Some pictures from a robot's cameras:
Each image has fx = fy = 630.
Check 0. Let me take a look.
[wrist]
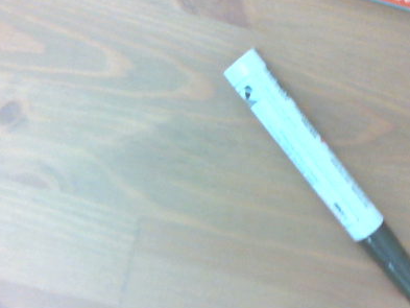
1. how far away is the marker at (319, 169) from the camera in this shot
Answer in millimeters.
Close to 279 millimetres.
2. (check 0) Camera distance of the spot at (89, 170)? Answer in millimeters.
I'd estimate 291 millimetres.
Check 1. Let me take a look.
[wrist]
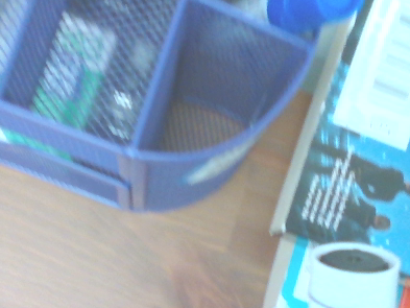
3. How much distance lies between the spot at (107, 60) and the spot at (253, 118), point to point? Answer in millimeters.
About 76 millimetres apart.
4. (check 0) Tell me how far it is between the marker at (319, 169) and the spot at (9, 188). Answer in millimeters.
Close to 141 millimetres.
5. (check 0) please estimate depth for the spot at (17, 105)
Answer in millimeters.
I'd estimate 288 millimetres.
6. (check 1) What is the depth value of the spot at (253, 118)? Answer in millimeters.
About 305 millimetres.
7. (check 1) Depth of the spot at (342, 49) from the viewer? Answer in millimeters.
Around 281 millimetres.
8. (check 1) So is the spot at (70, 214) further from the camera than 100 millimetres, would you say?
Yes.
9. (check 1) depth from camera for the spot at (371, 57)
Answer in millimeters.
About 281 millimetres from the camera.
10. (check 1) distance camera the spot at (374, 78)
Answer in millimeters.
Depth: 279 millimetres.
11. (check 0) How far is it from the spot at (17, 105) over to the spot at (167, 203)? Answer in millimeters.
I'd say 82 millimetres.
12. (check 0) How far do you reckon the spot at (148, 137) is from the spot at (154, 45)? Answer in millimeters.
I'd say 42 millimetres.
